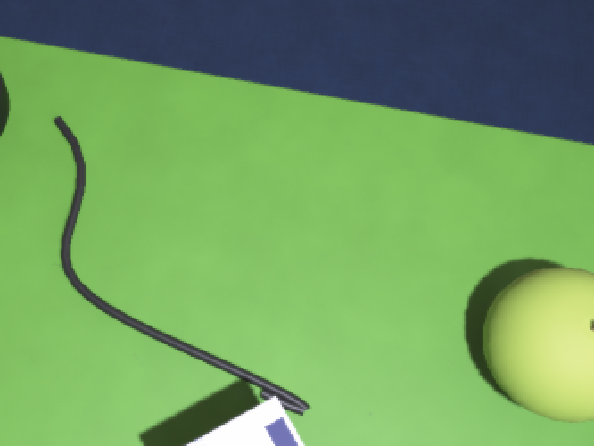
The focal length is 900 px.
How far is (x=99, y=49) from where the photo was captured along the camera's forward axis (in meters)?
1.316

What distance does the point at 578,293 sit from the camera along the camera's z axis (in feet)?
1.607

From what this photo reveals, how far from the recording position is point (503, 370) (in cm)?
49.9

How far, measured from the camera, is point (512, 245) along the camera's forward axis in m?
0.572
